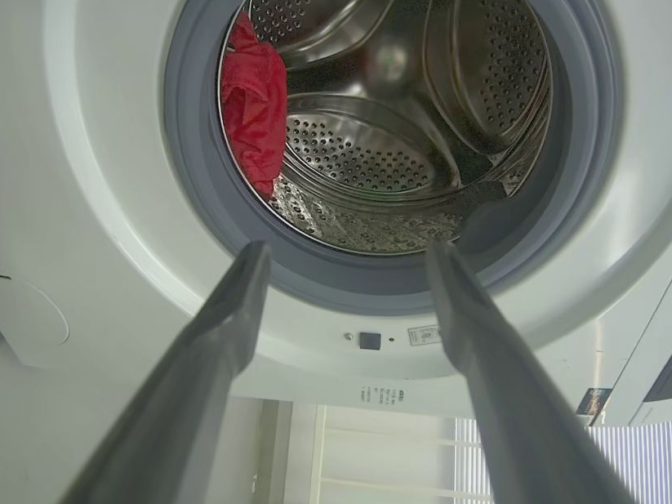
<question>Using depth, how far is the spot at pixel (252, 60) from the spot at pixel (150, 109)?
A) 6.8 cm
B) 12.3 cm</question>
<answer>B)</answer>
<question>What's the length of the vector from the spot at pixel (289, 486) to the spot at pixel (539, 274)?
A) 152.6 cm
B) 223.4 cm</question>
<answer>B)</answer>
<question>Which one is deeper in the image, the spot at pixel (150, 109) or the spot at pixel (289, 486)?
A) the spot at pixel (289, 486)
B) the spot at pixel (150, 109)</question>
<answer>A)</answer>
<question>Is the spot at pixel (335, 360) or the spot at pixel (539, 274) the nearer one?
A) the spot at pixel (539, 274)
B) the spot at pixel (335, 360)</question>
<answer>A)</answer>
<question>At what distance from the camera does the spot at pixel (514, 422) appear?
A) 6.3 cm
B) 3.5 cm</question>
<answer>A)</answer>
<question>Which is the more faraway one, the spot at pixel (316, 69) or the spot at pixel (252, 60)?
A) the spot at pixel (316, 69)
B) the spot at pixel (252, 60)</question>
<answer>A)</answer>
